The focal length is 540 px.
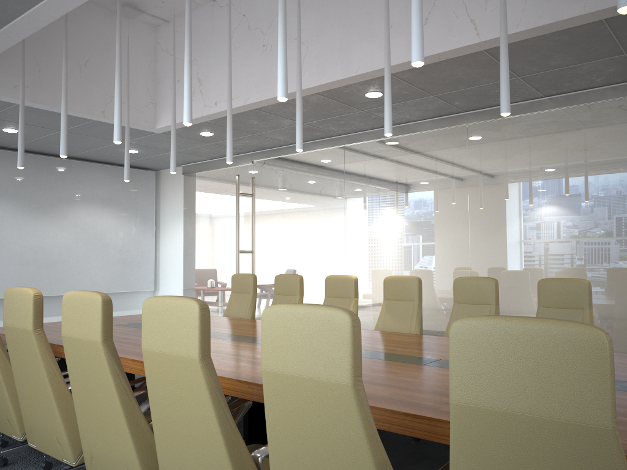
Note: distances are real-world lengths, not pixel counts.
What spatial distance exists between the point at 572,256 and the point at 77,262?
8.22 m

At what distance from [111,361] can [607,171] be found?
18.3ft

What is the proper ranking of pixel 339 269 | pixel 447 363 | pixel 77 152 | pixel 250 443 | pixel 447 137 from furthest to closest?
1. pixel 77 152
2. pixel 339 269
3. pixel 447 137
4. pixel 250 443
5. pixel 447 363

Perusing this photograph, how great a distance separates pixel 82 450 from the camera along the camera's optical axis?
3468 mm

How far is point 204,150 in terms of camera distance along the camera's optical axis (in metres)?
9.51

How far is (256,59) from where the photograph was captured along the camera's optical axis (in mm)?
6584

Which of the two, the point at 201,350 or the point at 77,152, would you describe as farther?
the point at 77,152

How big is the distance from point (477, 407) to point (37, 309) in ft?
9.41

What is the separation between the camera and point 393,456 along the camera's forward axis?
4.33 m

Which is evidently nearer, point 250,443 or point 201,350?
point 201,350

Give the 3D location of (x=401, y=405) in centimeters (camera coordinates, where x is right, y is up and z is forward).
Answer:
(41, -79, 251)

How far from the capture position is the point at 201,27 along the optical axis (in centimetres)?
728

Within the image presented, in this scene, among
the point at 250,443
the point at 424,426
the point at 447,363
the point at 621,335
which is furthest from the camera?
the point at 621,335

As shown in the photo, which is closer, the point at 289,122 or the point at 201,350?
the point at 201,350

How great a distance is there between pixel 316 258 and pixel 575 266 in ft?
12.6

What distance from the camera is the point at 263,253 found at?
9.43m

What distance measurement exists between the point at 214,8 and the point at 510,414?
270 inches

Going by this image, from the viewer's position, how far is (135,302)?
11116 millimetres

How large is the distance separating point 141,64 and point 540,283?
238 inches

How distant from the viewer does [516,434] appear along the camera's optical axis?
1.50 m

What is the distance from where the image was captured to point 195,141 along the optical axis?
28.6 ft

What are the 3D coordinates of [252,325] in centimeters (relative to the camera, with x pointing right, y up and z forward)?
(-64, -95, 568)

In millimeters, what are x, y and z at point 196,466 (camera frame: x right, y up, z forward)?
(-549, -1084, 2540)
